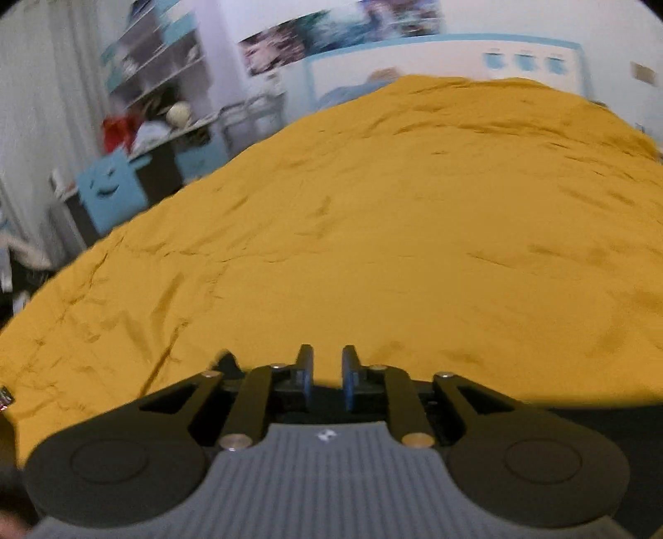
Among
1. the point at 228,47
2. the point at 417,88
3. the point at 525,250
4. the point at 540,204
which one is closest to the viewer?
the point at 525,250

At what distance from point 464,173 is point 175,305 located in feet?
1.857

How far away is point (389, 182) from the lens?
1.910 ft

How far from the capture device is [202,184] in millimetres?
723

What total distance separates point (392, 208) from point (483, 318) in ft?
0.904

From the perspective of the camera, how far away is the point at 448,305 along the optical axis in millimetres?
280

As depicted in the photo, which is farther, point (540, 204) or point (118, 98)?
point (118, 98)

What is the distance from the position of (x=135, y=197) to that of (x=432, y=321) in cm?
182.6

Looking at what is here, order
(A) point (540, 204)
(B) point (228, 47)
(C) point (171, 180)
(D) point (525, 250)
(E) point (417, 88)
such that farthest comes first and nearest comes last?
(C) point (171, 180) > (B) point (228, 47) > (E) point (417, 88) > (A) point (540, 204) > (D) point (525, 250)

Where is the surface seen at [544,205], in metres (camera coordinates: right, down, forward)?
(0.342, -0.111, 0.383)

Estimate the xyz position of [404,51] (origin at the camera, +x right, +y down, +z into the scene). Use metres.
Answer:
(0.410, -1.152, 1.239)

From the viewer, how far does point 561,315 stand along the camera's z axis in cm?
21.9

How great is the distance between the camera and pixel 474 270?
309 millimetres

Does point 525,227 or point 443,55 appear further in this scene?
point 443,55

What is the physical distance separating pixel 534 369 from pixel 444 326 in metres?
0.092

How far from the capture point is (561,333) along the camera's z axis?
20.5 cm

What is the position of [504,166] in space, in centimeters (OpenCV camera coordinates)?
(38.0, -23.1, 54.5)

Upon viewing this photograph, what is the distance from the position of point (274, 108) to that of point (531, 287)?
174.0cm

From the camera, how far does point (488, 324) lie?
24.7 cm

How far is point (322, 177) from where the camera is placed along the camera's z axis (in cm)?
67.9

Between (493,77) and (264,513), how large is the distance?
1675 millimetres

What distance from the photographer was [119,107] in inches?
74.15
